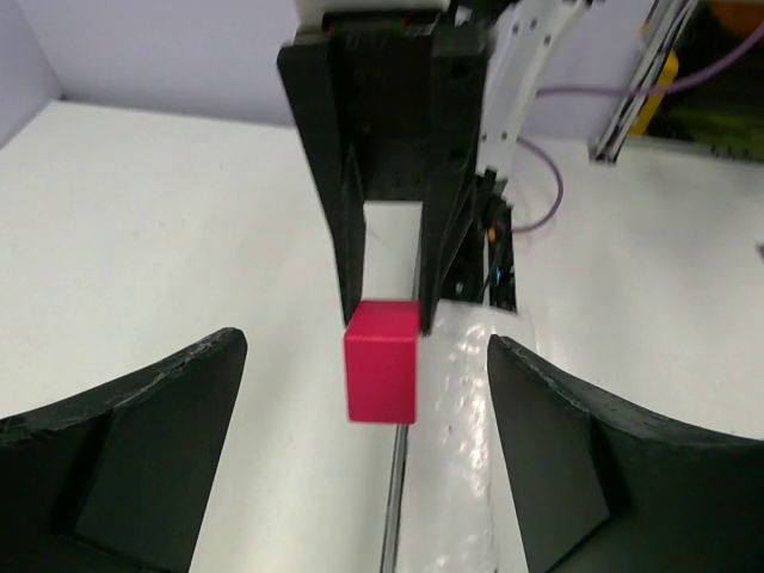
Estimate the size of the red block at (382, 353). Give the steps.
Real size: about 5.4 cm
Edge pixels: (382, 301), (382, 421)
Size in the image = 421 - 301 = 120 px
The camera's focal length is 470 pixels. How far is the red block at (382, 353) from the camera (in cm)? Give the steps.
Distance from the camera = focal length * real size / size in the image = 470 * 5.4 / 120 = 21.1 cm
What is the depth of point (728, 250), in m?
0.71
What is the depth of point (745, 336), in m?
0.62
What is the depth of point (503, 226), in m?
0.70
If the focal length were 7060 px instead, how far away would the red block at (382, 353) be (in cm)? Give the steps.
Distance from the camera = focal length * real size / size in the image = 7060 * 5.4 / 120 = 317.7 cm
